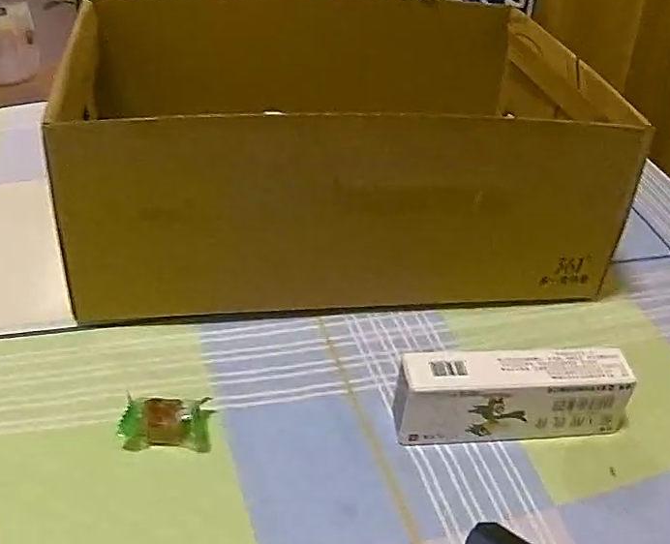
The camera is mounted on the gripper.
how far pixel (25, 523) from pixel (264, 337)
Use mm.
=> My estimate is 172 millimeters.
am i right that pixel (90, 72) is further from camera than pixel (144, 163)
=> Yes.
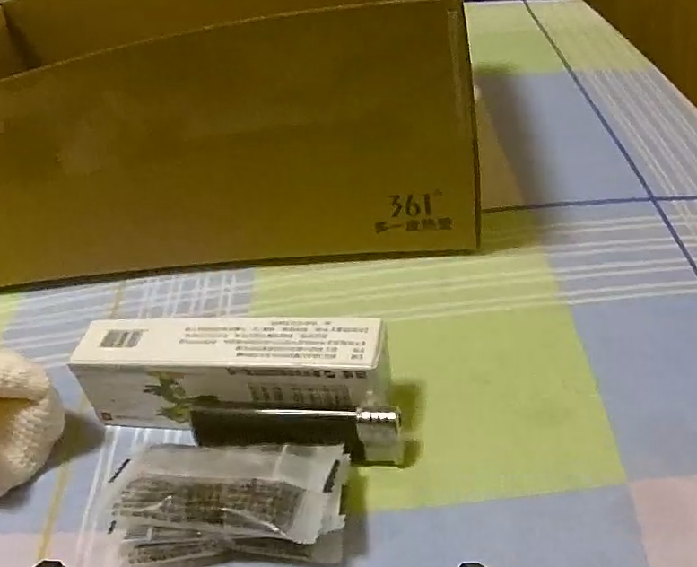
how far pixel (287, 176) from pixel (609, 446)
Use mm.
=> My estimate is 181 millimeters.
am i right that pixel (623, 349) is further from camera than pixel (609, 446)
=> Yes.
